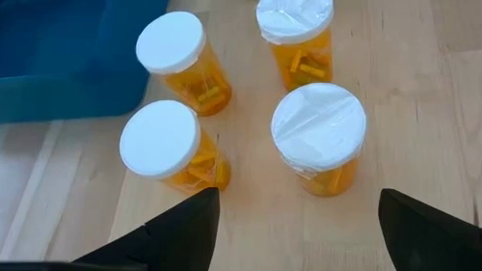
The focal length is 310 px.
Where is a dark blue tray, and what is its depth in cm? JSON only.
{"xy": [51, 28], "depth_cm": 34.2}
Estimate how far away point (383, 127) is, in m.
0.214
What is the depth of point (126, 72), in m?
0.245
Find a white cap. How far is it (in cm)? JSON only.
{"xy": [296, 5], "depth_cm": 18.3}
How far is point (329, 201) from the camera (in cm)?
20.2
